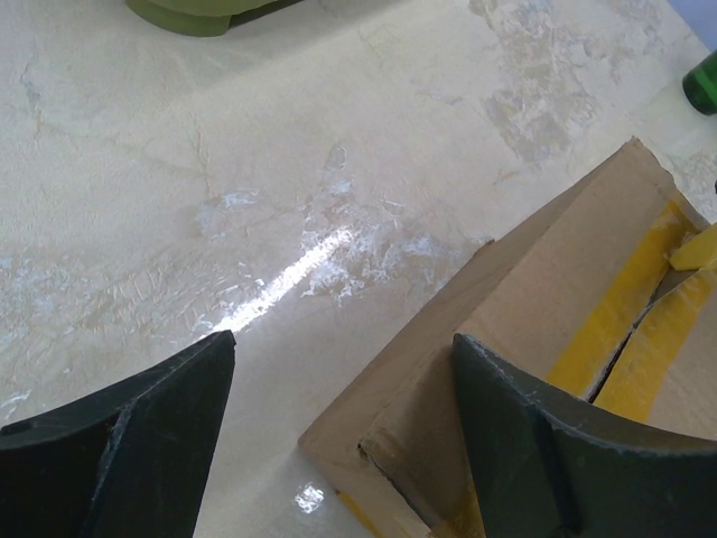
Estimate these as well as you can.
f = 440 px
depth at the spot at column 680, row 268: 7.7 in
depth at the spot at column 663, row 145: 18.3 in
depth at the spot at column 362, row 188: 12.6 in
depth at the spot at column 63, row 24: 11.0 in
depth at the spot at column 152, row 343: 9.6 in
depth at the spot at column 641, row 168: 8.4 in
